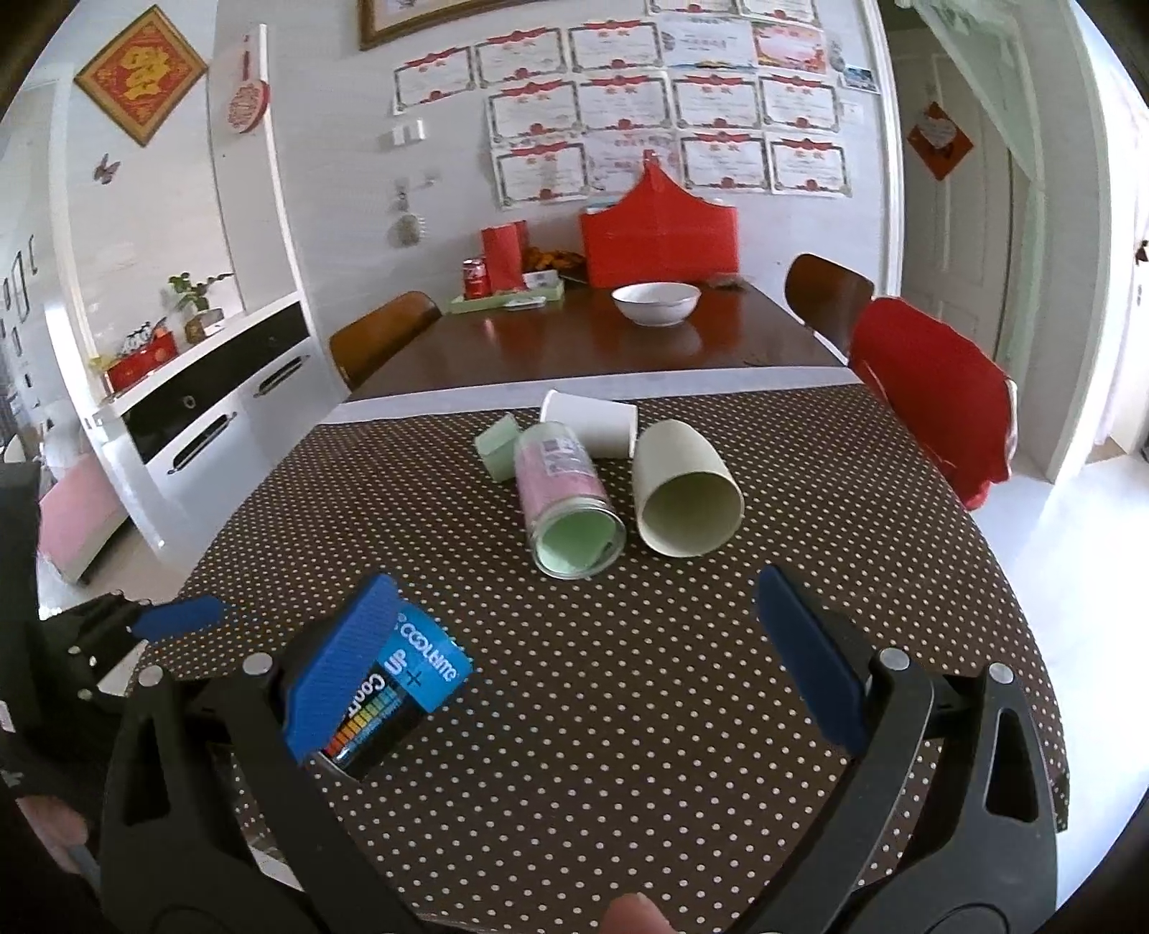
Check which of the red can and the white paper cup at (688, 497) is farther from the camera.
the red can

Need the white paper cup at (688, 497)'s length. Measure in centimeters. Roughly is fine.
11 centimetres

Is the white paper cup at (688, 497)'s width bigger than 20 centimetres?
no

